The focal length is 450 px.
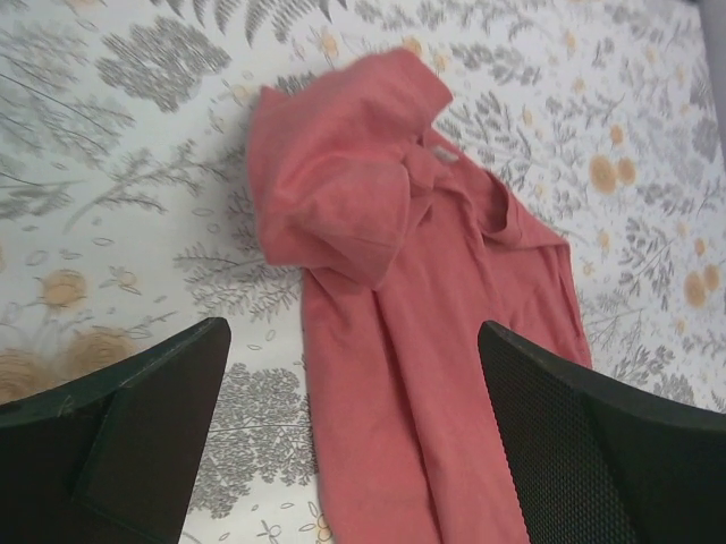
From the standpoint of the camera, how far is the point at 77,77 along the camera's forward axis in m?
0.241

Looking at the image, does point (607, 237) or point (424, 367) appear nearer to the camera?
point (424, 367)

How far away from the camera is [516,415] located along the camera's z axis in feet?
0.375

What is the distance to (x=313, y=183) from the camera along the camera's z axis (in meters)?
0.206

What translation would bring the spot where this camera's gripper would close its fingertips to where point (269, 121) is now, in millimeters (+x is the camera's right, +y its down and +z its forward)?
(-42, -97, 79)

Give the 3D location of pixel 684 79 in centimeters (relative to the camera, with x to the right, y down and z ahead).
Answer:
(39.8, -23.6, 52.9)

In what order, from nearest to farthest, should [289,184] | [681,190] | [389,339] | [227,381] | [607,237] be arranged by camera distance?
[289,184] → [227,381] → [389,339] → [607,237] → [681,190]

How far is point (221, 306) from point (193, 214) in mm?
56

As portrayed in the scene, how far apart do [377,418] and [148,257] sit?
175 mm

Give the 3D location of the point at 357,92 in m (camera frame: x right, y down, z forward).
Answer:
(0.002, -0.096, 0.231)

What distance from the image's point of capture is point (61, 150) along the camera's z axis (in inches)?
9.21

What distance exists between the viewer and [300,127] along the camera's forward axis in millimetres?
216

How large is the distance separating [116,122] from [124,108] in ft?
0.033

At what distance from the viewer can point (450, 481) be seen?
11.59 inches

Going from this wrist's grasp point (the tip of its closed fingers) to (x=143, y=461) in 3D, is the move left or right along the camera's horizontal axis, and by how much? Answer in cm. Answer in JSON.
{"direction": "left", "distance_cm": 4.3}

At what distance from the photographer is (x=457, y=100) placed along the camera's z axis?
36.2cm

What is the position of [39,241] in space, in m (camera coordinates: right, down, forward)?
(-0.161, -0.017, 0.225)

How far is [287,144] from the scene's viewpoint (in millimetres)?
210

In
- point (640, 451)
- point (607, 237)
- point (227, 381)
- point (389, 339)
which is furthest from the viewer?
point (607, 237)

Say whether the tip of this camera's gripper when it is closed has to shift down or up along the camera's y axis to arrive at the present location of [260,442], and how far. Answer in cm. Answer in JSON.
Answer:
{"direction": "down", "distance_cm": 8.0}

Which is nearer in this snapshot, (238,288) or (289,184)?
(289,184)

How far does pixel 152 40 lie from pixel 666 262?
0.513 metres

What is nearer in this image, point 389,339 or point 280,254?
point 280,254

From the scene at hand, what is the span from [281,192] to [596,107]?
39.6 centimetres

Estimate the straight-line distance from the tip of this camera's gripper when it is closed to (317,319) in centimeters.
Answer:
13.9

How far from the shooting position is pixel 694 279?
0.488 m

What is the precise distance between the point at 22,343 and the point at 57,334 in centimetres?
1.5
